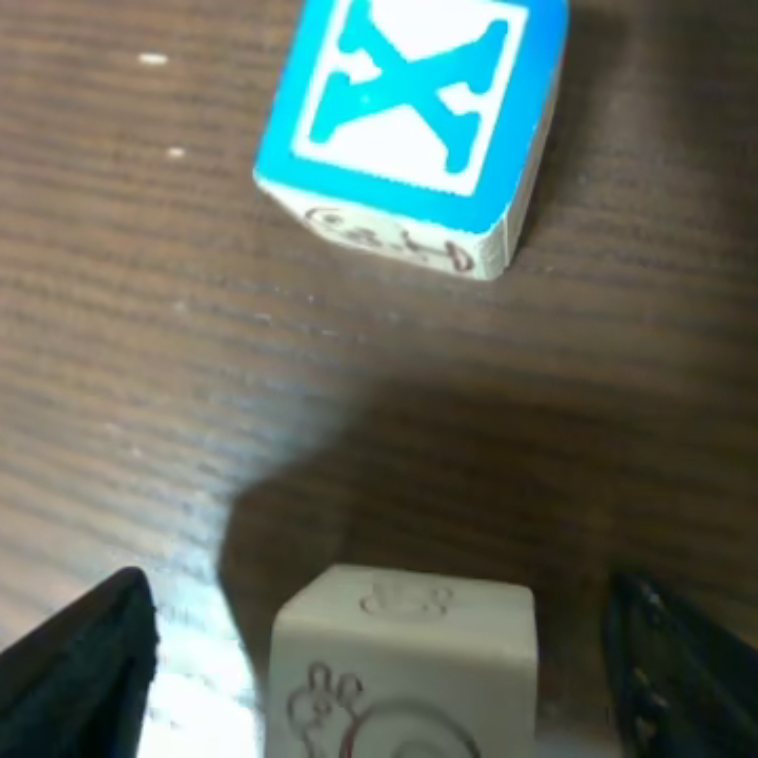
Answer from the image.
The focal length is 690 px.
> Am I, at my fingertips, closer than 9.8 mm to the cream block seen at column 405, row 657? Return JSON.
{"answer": false}
